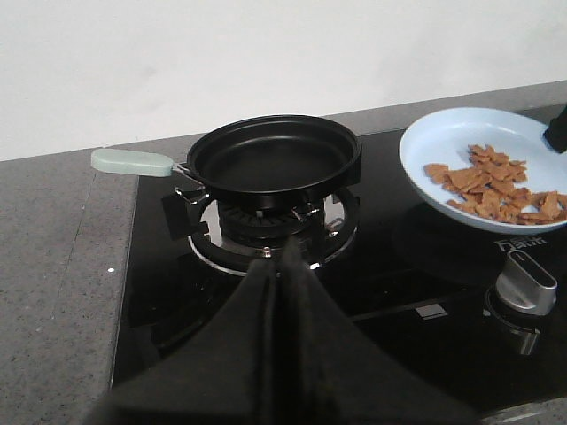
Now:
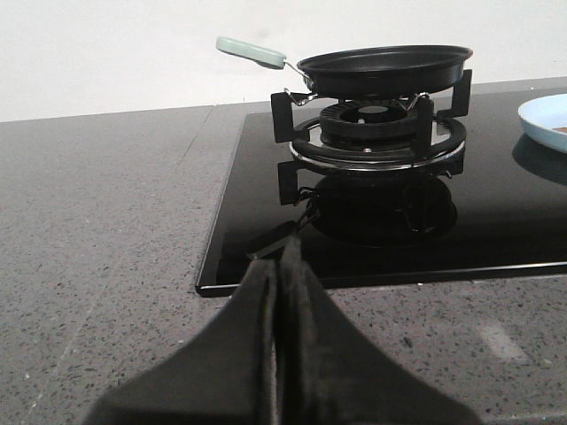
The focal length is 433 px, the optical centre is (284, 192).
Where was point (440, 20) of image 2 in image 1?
[332, 52]
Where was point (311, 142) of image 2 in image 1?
[210, 234]
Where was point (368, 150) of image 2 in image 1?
[267, 249]
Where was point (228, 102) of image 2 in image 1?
[118, 143]
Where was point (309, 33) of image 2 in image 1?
[200, 69]
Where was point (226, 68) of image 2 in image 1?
[111, 109]
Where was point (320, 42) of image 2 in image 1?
[213, 77]
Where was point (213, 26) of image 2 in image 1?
[90, 67]
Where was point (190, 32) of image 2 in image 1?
[63, 74]
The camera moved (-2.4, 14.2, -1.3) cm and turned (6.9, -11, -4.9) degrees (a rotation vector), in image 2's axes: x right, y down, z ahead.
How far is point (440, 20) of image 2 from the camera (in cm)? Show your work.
In image 1: (332, 52)
Lens distortion: small
With the camera's turn undone = (332, 52) rotated by (-6.9, 11, 4.9) degrees = (426, 111)
Disparity in y = 111 − 20 = 91 px
Pixels from centre = 111 − 192 = -81 px
Depth = (focal length × move down − pixels from centre × move ahead) ÷ disparity = (433 × 14.2 − (-81) × (-1.3)) ÷ 91 = (6148.6 − 105.3) ÷ 91 = 6043.3 ÷ 91 = 66.4 cm
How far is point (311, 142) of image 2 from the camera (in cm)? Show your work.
In image 1: (210, 234)
Lens distortion: small
With the camera's turn undone = (210, 234) rotated by (-6.9, 11, 4.9) degrees = (288, 284)
Disparity in y = 284 − 142 = 142 px
Pixels from centre = 284 − 192 = 92 px
Depth = (focal length × move down − pixels from centre × move ahead) ÷ disparity = (433 × 14.2 − 92 × (-1.3)) ÷ 142 = (6148.6 − (-119.6)) ÷ 142 = 6268.2 ÷ 142 = 44.1 cm
